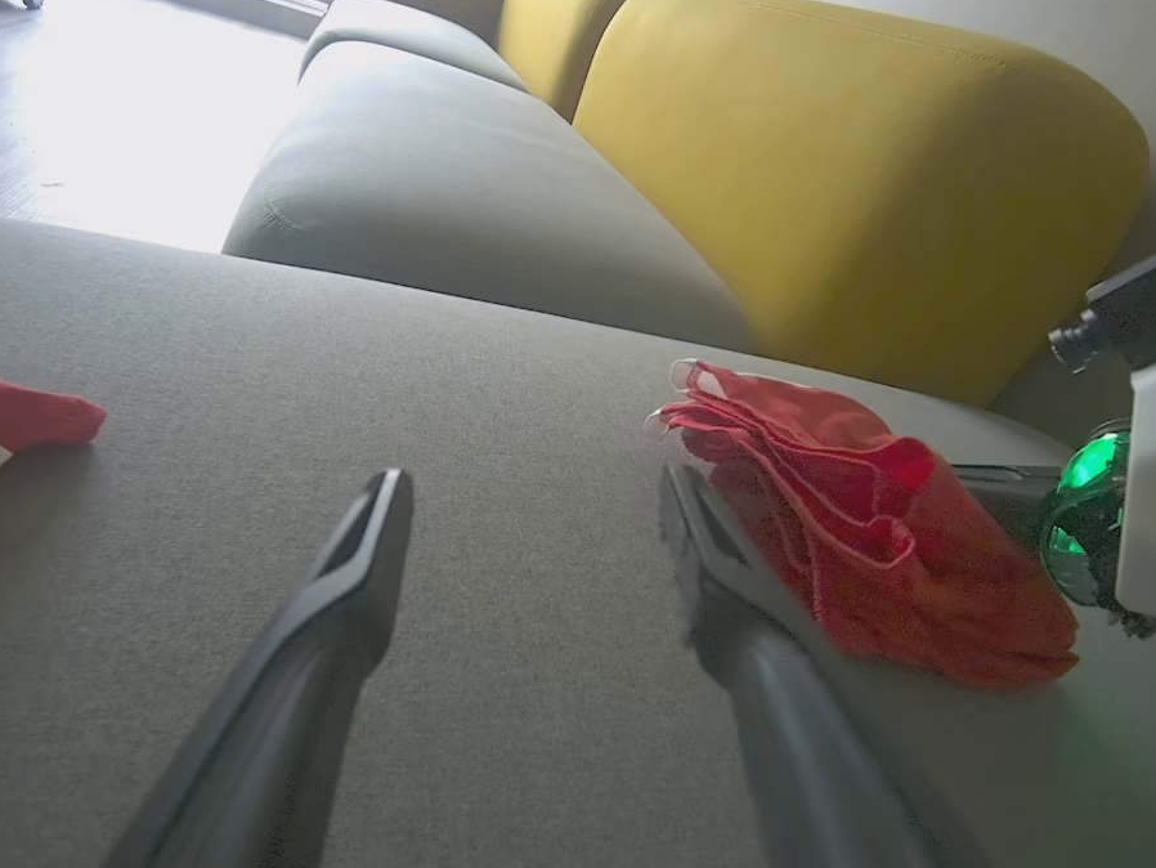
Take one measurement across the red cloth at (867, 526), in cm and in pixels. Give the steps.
True size ≈ 18.8 cm
Edges: (725, 370), (1011, 684)
Size in pixels = √((1011 − 725)² + (684 − 370)²) = 425 px
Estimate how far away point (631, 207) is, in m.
0.870
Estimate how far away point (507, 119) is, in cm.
108.0
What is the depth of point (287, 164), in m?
0.643
